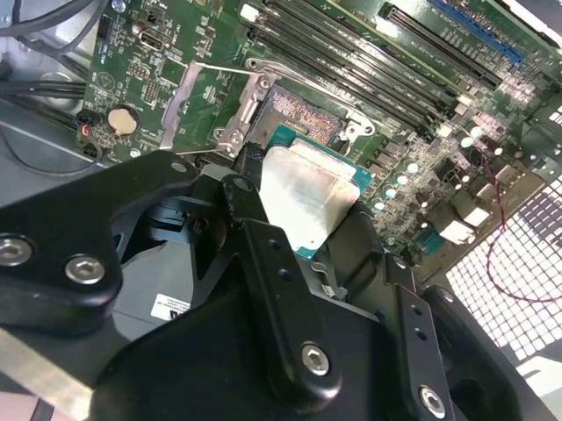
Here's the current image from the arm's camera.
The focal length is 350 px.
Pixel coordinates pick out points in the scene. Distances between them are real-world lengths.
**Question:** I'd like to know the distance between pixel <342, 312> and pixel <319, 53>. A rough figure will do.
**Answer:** 185 millimeters.

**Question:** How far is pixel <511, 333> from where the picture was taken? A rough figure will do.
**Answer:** 217 millimeters.

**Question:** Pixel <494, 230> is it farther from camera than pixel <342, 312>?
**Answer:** Yes.

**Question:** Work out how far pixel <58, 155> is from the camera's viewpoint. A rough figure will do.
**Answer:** 253 millimeters.

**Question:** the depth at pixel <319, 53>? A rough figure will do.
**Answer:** 223 millimeters.

